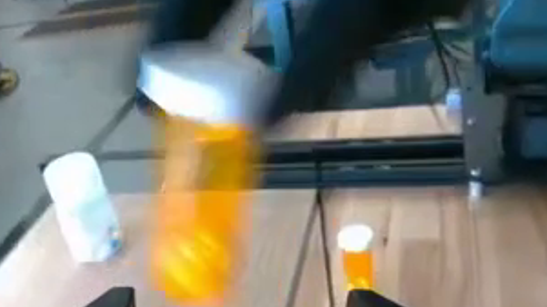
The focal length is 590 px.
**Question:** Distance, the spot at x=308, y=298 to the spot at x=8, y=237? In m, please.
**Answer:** about 2.05 m

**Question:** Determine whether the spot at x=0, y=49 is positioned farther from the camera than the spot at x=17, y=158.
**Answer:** yes

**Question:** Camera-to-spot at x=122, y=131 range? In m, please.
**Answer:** about 2.90 m

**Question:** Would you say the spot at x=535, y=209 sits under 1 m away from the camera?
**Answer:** yes

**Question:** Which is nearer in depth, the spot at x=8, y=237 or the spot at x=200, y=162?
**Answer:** the spot at x=200, y=162

